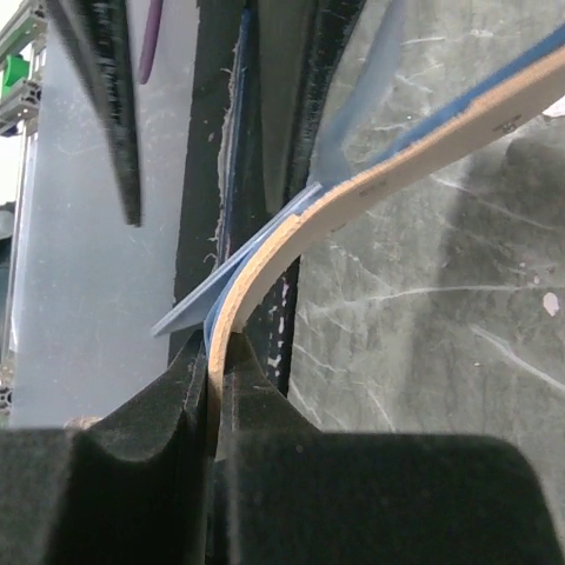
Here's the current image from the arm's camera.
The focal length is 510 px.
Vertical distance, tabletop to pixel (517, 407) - 0.0 centimetres
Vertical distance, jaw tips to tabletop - 12.3 centimetres
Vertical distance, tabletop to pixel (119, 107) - 16.3 centimetres
